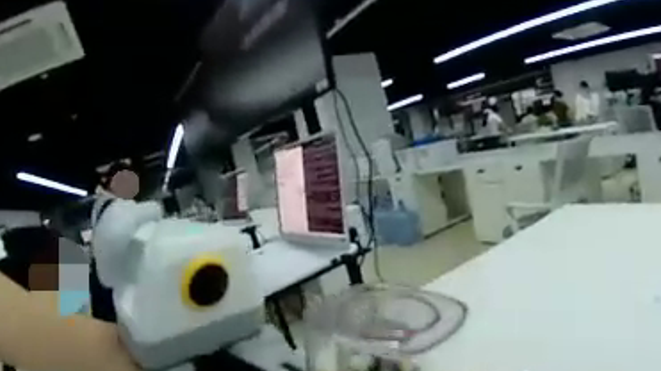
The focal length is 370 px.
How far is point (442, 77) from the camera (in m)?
5.700
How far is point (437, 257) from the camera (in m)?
3.287
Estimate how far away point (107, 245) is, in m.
0.141
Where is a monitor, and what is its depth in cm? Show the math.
Location: (307, 172)
Endpoints: (305, 141), (313, 235)
Apparent size = √((313 − 305)² + (235 − 141)²) = 94 px
True size ≈ 21.6 cm
Distance = focal length × true size ÷ apparent size = 370 × 21.6 ÷ 94 = 85.0 cm
